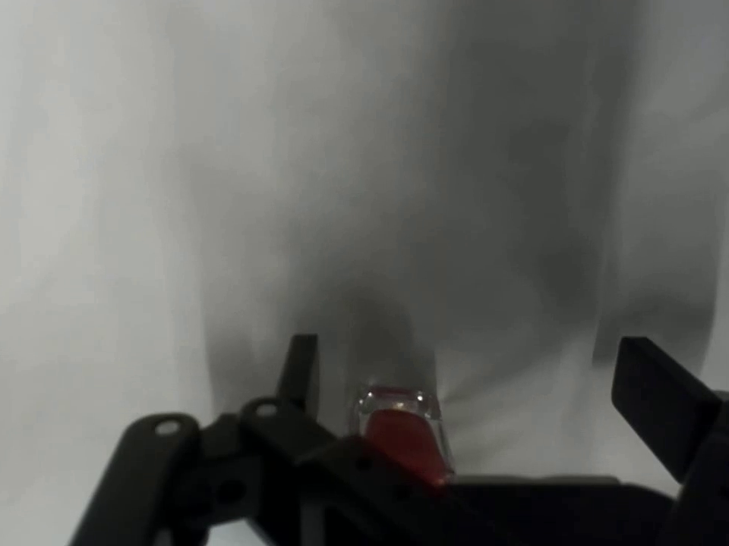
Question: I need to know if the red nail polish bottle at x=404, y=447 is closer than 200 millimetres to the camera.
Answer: Yes

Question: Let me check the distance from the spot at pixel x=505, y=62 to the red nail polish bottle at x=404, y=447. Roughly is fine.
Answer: ~107 millimetres

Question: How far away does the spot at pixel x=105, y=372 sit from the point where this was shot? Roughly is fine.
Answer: ~177 millimetres

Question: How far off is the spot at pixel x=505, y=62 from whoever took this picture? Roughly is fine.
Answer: ~150 millimetres

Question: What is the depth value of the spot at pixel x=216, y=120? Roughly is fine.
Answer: ~155 millimetres

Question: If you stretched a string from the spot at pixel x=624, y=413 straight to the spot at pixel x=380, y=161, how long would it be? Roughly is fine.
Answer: ~98 millimetres

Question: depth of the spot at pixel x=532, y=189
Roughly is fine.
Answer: ~159 millimetres

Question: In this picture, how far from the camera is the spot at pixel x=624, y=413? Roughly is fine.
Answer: ~155 millimetres

